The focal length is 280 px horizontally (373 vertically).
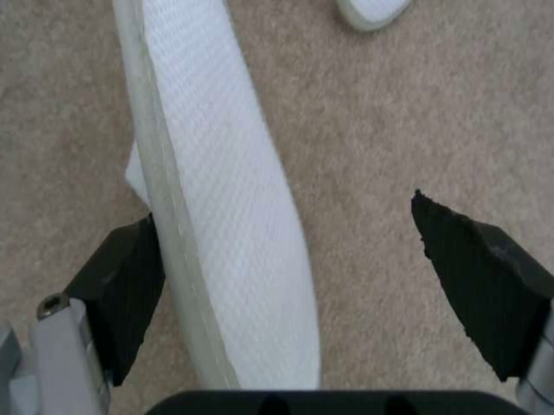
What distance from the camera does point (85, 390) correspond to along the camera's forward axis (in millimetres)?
54

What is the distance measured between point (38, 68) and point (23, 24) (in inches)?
0.79

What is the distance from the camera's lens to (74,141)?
0.15 m

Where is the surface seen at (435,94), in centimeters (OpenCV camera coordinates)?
(14.3, -7.8, 25.6)

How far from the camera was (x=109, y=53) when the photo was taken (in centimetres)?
16.4

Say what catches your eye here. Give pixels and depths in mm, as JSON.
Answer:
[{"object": "white slipper", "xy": [225, 230], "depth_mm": 121}]

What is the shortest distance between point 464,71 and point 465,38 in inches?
1.25

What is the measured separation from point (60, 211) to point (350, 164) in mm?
181

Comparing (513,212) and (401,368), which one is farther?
(513,212)

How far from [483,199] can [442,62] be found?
103 millimetres

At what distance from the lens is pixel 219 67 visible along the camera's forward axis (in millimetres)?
148

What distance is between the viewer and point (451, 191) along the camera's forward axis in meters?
0.24

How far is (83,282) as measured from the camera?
0.242 feet

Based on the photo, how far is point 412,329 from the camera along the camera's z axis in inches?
8.17

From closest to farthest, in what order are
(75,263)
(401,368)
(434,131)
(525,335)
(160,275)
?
(525,335)
(160,275)
(75,263)
(401,368)
(434,131)

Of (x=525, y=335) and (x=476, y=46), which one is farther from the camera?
(x=476, y=46)

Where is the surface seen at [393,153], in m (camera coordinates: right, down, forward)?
(0.093, -0.033, 0.227)

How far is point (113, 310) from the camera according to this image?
0.07 metres
